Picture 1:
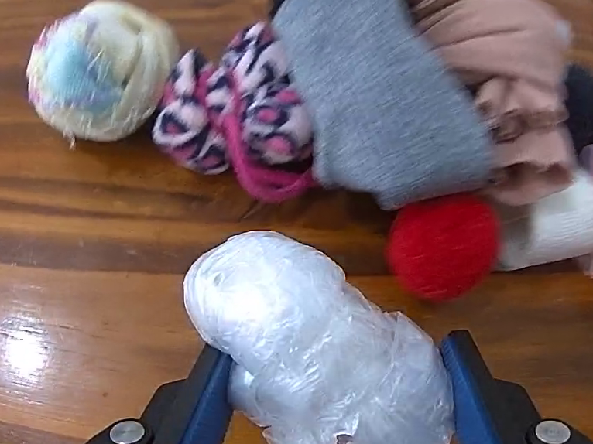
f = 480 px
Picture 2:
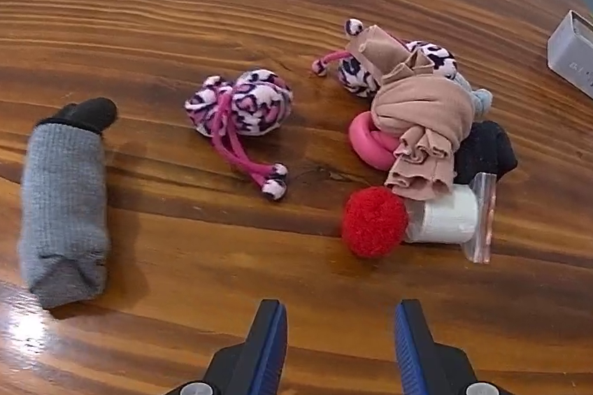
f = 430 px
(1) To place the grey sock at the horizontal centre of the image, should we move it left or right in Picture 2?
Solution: right
